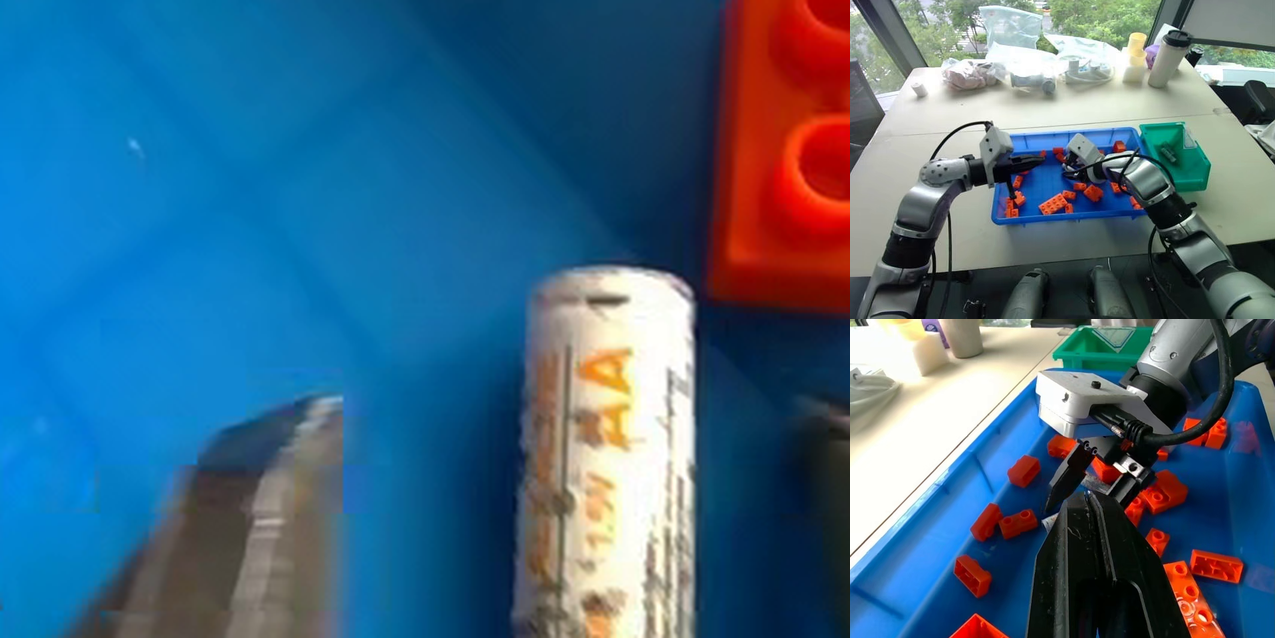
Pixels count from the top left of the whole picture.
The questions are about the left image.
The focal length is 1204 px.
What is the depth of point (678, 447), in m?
0.099
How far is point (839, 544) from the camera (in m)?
0.093
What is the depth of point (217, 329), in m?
0.119
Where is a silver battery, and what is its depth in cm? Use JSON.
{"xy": [606, 585], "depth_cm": 9.4}
